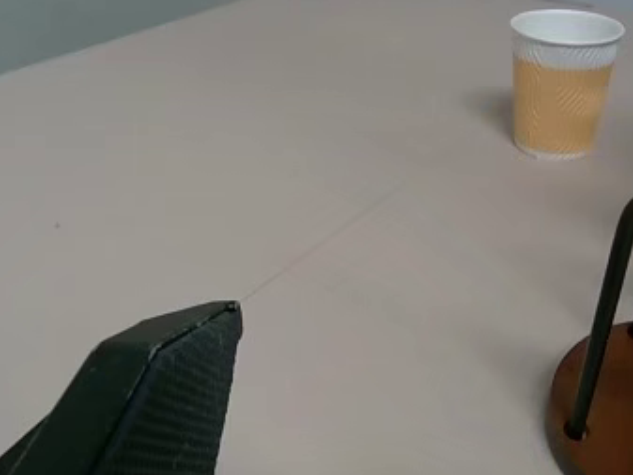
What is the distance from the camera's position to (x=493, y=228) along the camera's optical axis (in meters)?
0.405

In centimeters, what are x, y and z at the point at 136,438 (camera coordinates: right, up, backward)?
(-1.7, -1.9, -6.9)

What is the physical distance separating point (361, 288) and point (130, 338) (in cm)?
28.5

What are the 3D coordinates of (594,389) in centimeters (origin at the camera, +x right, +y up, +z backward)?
(9.9, -5.4, -25.0)

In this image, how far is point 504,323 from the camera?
33.2cm

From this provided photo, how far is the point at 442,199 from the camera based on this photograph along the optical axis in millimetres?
436

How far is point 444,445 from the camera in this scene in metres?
0.275

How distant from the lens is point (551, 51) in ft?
1.412

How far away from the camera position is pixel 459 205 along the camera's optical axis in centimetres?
43.0

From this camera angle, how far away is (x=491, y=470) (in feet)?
0.861

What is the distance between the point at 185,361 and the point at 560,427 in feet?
0.706

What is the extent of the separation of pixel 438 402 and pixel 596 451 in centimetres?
6.8

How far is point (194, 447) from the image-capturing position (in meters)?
0.085

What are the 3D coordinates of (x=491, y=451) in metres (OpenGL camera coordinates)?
(0.066, -0.081, -0.269)

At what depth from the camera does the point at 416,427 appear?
28.5cm
